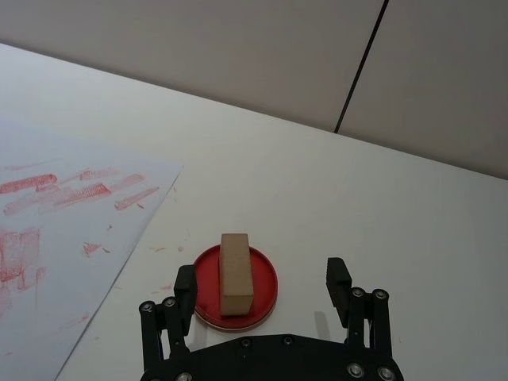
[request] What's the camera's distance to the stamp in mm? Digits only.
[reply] 194
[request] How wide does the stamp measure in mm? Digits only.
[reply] 20
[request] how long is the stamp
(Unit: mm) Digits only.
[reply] 53
